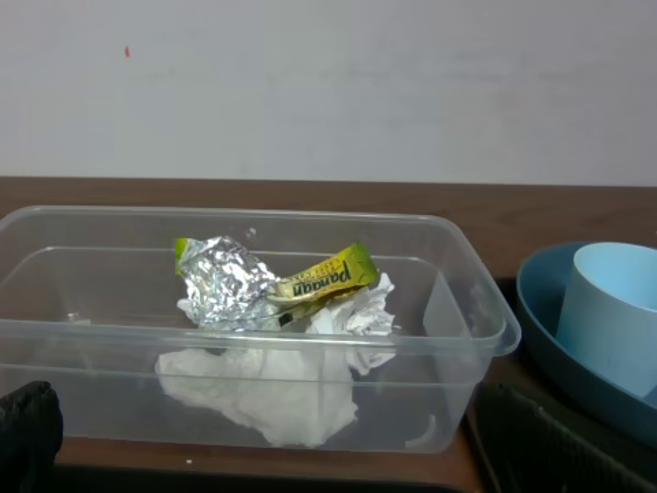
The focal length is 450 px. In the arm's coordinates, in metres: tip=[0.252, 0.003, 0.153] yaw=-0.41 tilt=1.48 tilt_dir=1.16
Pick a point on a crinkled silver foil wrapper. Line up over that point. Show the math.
Crinkled silver foil wrapper: at (230, 280)
Where the gripper would land: below the picture
Gap right in the picture ≈ -0.023 m
Gap up in the picture ≈ 0.195 m
Picture right, in the arm's axes = (cos(yaw), sin(yaw)) = (cos(-0.41), sin(-0.41)) = (0.917, -0.399)
Picture up, in the arm's axes = (-sin(yaw), cos(yaw)) = (0.399, 0.917)
Move = gap right * picture right + gap up * picture up = -0.023 * (0.917, -0.399) + 0.195 * (0.399, 0.917) = (0.057, 0.188) m
New position = tip + move = (0.252, 0.003) + (0.057, 0.188) = (0.309, 0.191) m
Distance to move = sqrt(0.057^2 + 0.188^2) = 0.196 m
Lined up to begin with (within 0.02 m)? 0.196 >= 0.02, so no
